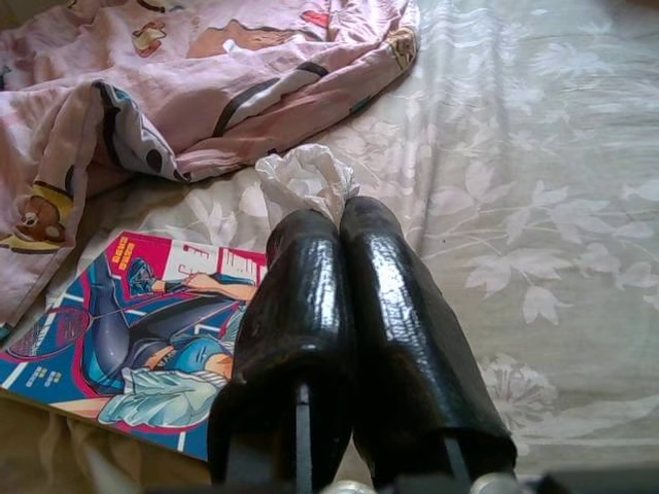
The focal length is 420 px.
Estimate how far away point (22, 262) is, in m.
0.317
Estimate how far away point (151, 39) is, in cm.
65.2
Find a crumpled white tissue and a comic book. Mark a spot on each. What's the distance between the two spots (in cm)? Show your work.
Crumpled white tissue: pixel (308, 174), depth ≈ 12.1 cm
Comic book: pixel (134, 329), depth ≈ 27.6 cm
Difference in the image plane ≈ 14.6 cm
Depth difference = 27.6 − 12.1 = 15.5 cm
Straight-line distance = √(difference in the image plane² + depth difference²) = √(14.6² + 15.5²) = 21.3 cm
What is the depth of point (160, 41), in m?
0.645
